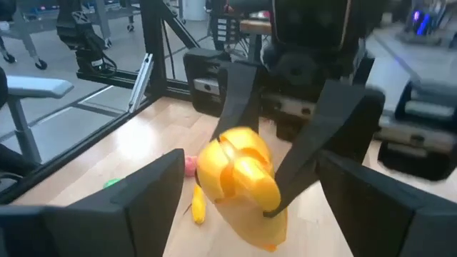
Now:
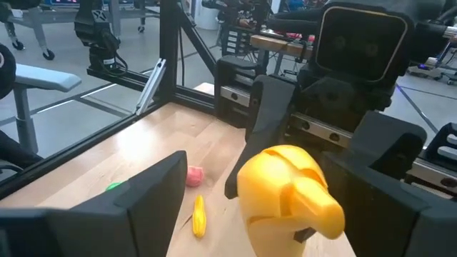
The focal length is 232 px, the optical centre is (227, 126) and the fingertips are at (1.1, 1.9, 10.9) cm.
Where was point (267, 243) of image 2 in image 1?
[242, 223]
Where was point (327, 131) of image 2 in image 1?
[298, 107]
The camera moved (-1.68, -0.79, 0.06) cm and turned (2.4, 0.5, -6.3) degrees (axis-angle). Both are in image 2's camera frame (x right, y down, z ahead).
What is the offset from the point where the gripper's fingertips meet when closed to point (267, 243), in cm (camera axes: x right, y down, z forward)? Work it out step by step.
Same point in image 1: (242, 223)
Lens distortion: small
Corrected for the turn = (242, 223) rotated by (-2.4, -0.5, 6.3) degrees = (229, 236)
Parallax in x = 229 − 267 = -38 px
Pixels from centre = 229 − 227 = 2 px
Depth = (focal length × move right − pixels from centre × move ahead) / parallax = (232 × (-1.68) − 2 × 0.06) / (-38) = (-389.76 − 0.12) / (-38) = -389.88 / (-38) = 10.3 cm
Right of the camera = (x − centre x) × depth / focal length = (267 − 227) × 10.3 / 232 = 1.8 cm
Down from the camera = (y − centre y) × depth / focal length = (243 − 126) × 10.3 / 232 = 5.2 cm
From the fingertips = (right, down, depth) − fingertips = (1.8, 5.2, 10.3) − (1.1, 1.9, 10.9) = (0.7, 3.3, -0.6) cm
Between the fingers? no
